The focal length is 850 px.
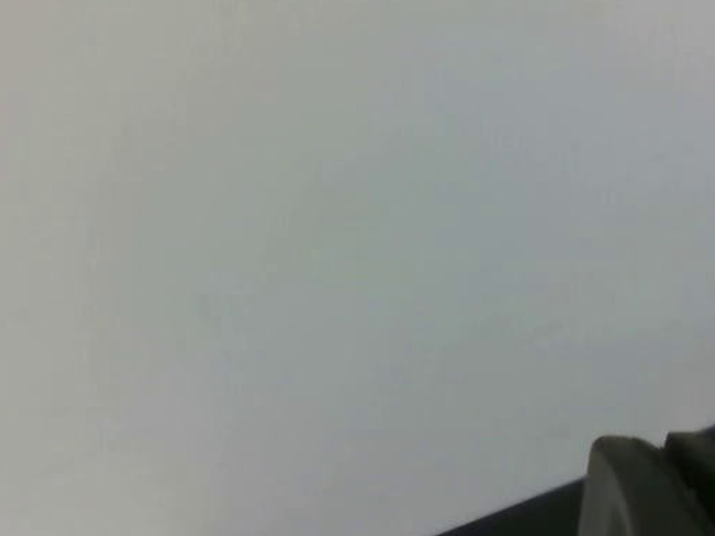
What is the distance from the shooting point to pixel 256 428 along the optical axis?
675mm

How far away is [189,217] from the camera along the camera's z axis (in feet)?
1.922

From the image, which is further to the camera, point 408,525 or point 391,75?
point 408,525

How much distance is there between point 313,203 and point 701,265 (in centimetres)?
31.1

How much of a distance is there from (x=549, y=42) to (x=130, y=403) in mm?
394

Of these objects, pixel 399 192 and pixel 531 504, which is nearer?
pixel 399 192

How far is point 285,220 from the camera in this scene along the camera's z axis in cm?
60.0

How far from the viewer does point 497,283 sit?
658 millimetres

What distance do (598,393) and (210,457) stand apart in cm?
32.0

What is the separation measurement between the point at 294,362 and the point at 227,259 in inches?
4.18

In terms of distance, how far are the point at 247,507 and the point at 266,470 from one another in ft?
0.125

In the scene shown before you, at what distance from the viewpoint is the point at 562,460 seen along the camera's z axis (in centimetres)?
72.7

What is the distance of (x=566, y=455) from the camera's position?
726mm

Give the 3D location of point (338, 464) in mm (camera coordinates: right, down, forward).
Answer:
(-16, 161, 698)

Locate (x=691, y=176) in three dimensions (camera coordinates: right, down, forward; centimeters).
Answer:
(24.5, -6.7, 64.5)

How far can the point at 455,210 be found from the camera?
622mm

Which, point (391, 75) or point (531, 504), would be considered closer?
point (391, 75)

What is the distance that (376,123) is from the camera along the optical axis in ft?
1.926

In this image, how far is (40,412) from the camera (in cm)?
62.2

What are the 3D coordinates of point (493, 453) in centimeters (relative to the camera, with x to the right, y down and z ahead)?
(11.3, 15.5, 71.6)

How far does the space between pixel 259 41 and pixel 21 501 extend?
15.67 inches
